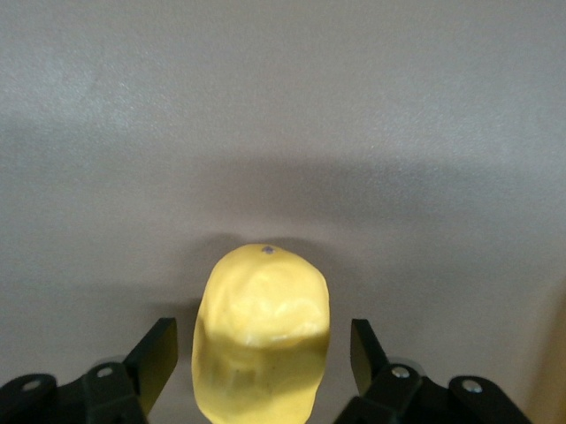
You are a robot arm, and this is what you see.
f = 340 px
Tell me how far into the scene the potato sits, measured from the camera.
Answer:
12.5 centimetres
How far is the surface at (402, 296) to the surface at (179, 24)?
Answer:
16.1 centimetres
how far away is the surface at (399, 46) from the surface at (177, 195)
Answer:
12.0 centimetres
